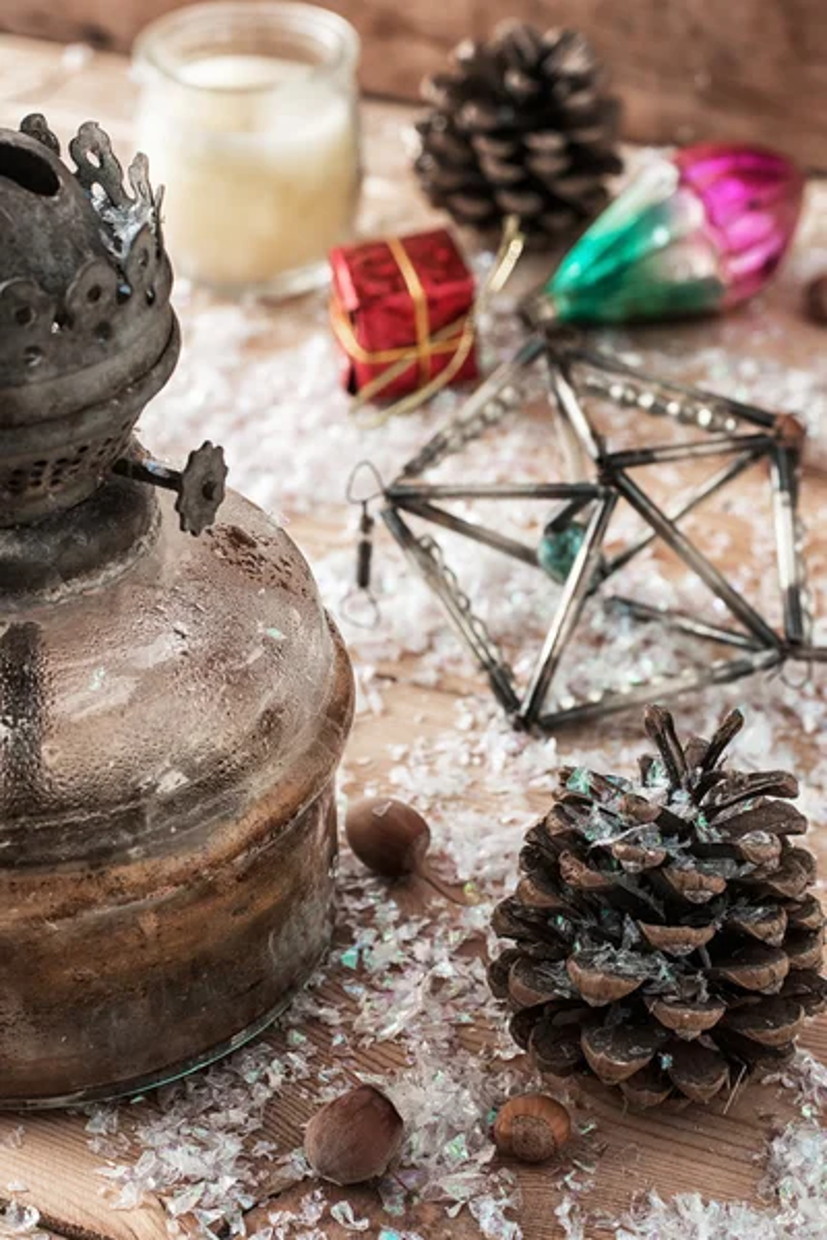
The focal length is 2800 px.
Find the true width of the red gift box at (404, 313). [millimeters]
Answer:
29
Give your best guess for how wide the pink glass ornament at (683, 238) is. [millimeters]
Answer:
35
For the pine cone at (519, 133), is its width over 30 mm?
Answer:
yes
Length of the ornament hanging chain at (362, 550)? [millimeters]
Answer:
32
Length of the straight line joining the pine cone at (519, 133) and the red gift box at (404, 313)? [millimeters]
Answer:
62
